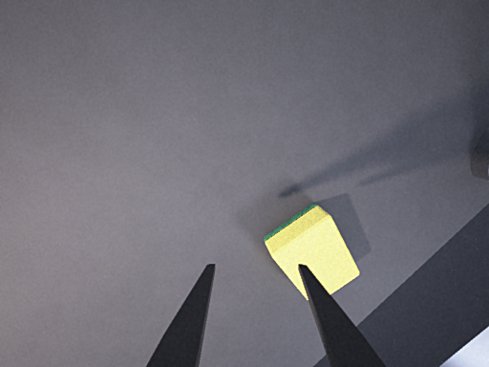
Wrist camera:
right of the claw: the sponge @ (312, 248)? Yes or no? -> yes
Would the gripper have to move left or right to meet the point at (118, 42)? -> Going by the photo, left.
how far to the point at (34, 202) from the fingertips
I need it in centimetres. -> I'd put it at 17.7 centimetres.
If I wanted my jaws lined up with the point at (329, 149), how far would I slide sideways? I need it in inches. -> From here, 3.0 inches to the right.
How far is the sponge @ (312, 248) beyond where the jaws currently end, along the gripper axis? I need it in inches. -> 2.2 inches.
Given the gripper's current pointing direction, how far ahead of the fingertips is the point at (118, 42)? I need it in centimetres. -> 4.4 centimetres more.
